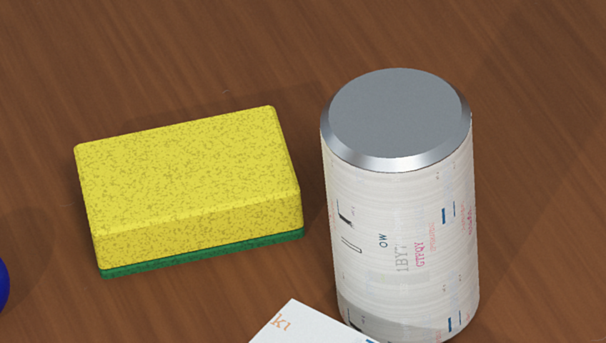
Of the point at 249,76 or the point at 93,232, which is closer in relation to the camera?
the point at 93,232

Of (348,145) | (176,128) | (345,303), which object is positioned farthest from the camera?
(176,128)

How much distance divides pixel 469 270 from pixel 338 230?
65mm

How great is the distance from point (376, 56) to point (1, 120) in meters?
0.197

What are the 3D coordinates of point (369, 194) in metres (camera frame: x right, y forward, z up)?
(0.029, 1.061, -0.010)

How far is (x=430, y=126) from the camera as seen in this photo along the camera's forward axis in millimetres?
1061

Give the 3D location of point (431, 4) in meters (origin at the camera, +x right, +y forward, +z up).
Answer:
(0.068, 1.307, 0.089)

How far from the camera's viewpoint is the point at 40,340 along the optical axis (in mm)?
1155

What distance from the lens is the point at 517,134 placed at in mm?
1230

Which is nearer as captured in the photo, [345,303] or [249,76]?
[345,303]

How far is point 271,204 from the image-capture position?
116.9cm

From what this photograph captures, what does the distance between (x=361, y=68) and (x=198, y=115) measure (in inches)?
3.51

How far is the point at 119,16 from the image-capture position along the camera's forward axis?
1321 millimetres

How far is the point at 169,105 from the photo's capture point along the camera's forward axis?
1.266 m

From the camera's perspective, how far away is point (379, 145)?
1055 mm

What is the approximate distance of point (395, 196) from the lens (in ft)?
3.471

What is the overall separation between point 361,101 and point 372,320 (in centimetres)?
10.8
